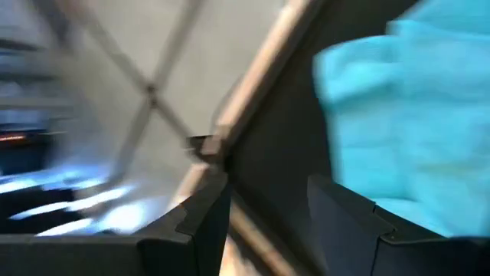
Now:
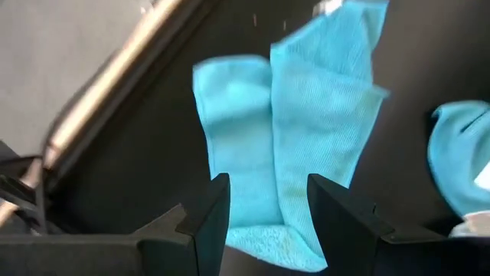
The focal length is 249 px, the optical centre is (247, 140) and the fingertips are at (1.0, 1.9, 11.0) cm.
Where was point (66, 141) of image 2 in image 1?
[231, 122]
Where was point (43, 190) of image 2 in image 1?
[223, 154]
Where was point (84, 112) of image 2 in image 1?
[237, 105]
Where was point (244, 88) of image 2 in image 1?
[367, 66]
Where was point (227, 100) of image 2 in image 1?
[350, 80]
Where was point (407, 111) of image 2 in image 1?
out of view
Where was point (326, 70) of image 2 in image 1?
[465, 33]
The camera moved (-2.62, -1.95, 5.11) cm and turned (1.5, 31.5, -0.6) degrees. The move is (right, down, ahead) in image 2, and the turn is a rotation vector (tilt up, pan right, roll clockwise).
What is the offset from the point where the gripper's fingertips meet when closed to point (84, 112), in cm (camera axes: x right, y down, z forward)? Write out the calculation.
Match in image 1: (237, 105)
Lens distortion: small, but the shift is too small to rely on once the turn is undone
Depth by eye: about 26.3 cm
Right of the camera: about -17.4 cm
Down from the camera: about -3.0 cm
From the fingertips = (right, down, depth) - fingertips = (-17.4, -3.0, 26.3) - (1.0, 1.9, 11.0) = (-18.4, -4.9, 15.3) cm
Between the fingers? no
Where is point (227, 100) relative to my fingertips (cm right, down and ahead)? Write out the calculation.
Match in image 1: (350, 80)
Lens distortion: small
With the camera's turn undone = (350, 80) rotated by (-1.5, -31.5, 0.6) degrees = (208, 91)
Shift in x = 208 - 227 = -19 px
Pixels from centre = 208 - 247 = -39 px
Depth = (focal length * move right - pixels from centre * move ahead) / shift = (249 * (-2.62) - (-39) * 5.11) / (-19) = (-652.38 - (-199.29)) / (-19) = -453.09 / (-19) = 23.8 cm
Right of the camera = (x - centre x) * depth / focal length = (227 - 247) * 23.8 / 249 = -1.9 cm
Down from the camera = (y - centre y) * depth / focal length = (100 - 140) * 23.8 / 249 = -3.8 cm
From the fingertips = (right, down, depth) - fingertips = (-1.9, -3.8, 23.8) - (1.0, 1.9, 11.0) = (-2.9, -5.7, 12.8) cm
Between the fingers? no
